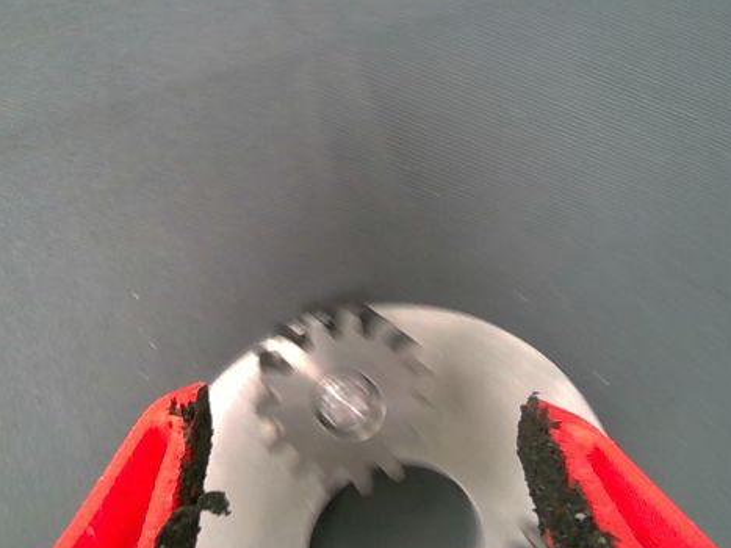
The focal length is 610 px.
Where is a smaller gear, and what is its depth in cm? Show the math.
Pixel: (346, 379)
Edges: (259, 358), (418, 423)
Apparent span = sqrt((418 - 259)**2 + (423 - 358)**2) = 172 px
True span ~ 4.7 cm
Distance from the camera = focal length * true span / apparent span = 610 * 4.7 / 172 = 16.7 cm
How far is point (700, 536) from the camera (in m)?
0.069
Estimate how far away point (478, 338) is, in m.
0.173
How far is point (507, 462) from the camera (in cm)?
17.8
